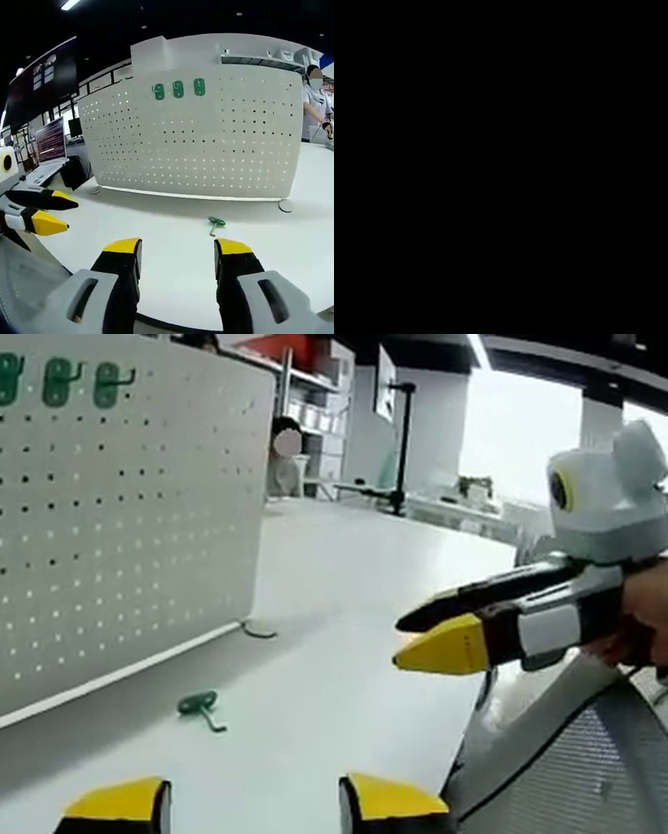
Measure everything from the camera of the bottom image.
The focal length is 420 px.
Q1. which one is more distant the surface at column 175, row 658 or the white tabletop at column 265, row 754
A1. My answer is the surface at column 175, row 658.

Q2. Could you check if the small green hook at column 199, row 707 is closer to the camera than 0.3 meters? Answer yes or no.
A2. no

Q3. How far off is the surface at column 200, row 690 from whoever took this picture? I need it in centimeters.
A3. 43.4 centimeters from the camera.

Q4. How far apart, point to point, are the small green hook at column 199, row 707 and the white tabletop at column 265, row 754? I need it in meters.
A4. About 0.090 meters, straight-line.

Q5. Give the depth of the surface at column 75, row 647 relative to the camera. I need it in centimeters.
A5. The depth is 35.2 centimeters.

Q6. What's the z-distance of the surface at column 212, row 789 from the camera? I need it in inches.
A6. Looks like 11.8 inches.

